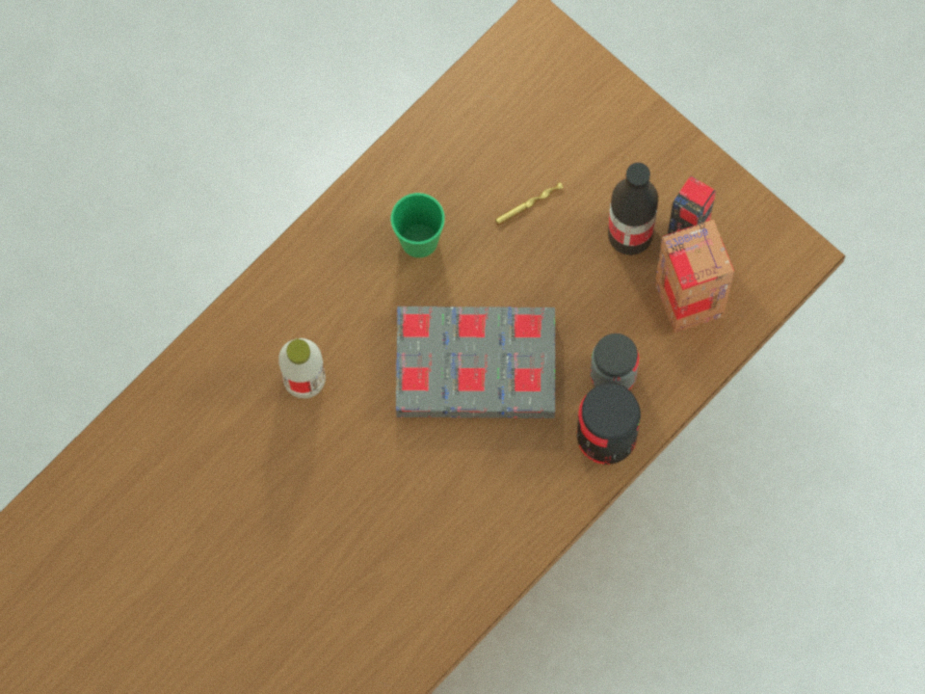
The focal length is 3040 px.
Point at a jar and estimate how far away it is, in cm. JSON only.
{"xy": [615, 360], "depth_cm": 384.9}
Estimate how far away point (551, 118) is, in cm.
404.5
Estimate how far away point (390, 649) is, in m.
3.842
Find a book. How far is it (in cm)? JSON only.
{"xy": [475, 362], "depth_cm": 391.5}
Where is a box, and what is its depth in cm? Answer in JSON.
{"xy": [694, 276], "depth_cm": 377.9}
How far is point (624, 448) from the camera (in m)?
3.848
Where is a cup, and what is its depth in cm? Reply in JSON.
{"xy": [418, 224], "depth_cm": 400.0}
